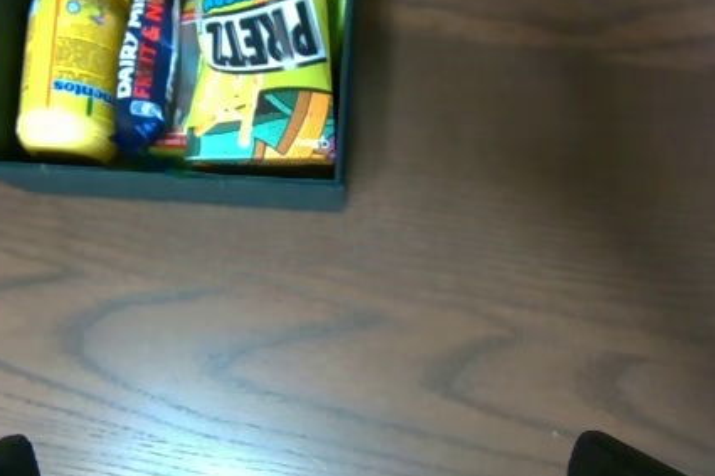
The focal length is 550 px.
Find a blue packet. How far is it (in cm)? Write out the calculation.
Pixel: (148, 46)
Endpoints: (120, 61), (176, 67)
Apparent size = √((176 - 120)² + (67 - 61)²) = 56 px
Real size ≈ 3.0 cm
Depth = focal length × real size / apparent size = 550 × 3.0 / 56 = 29.5 cm
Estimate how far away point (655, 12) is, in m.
0.338
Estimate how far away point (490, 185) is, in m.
0.340
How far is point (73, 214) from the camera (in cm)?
35.6
